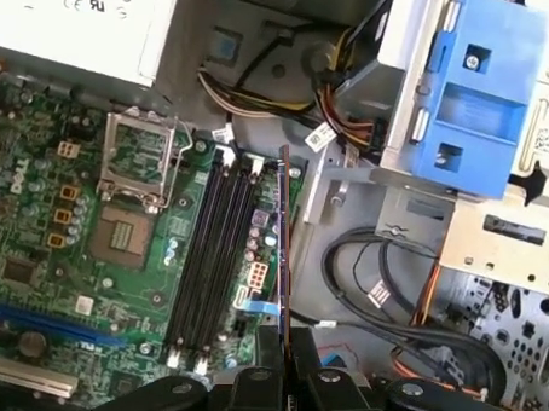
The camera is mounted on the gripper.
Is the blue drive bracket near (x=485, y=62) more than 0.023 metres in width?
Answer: Yes
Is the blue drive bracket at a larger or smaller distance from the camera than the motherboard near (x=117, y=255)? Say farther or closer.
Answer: closer
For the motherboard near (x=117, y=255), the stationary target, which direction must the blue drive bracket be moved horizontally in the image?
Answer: left
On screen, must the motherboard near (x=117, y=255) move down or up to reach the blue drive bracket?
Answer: up
